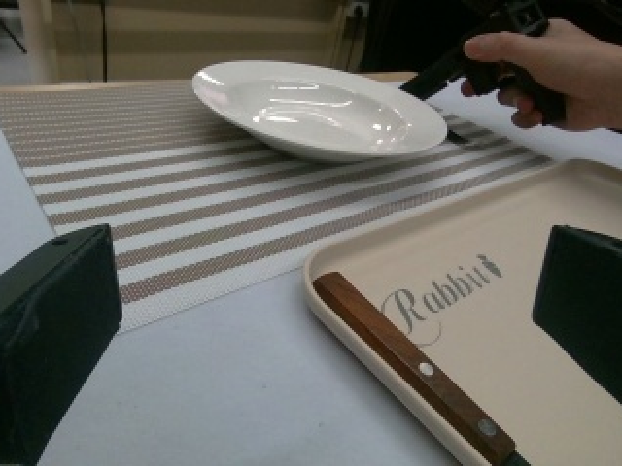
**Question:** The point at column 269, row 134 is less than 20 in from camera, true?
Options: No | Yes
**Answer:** Yes

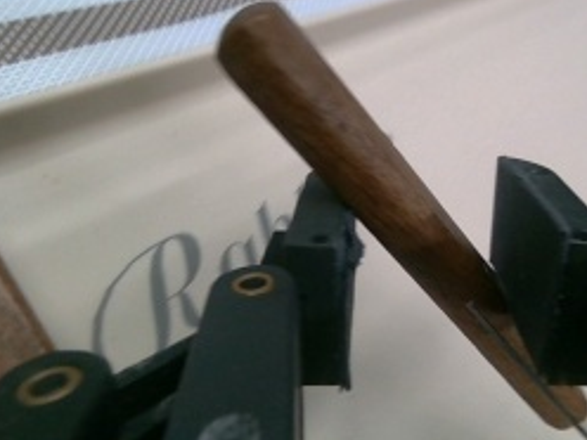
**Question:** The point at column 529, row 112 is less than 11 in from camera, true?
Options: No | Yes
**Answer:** Yes

